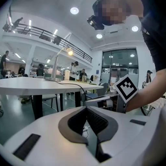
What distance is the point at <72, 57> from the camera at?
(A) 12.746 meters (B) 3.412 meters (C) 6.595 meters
(B)

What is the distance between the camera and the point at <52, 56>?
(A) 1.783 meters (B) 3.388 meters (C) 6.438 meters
(B)

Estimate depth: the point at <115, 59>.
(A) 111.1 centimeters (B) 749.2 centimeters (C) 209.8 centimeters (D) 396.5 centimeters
(D)

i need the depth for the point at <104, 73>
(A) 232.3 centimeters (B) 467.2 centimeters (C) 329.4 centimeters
(B)

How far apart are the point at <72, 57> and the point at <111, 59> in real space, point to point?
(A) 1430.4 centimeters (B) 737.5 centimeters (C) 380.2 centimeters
(C)

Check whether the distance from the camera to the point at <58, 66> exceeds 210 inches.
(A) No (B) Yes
(A)

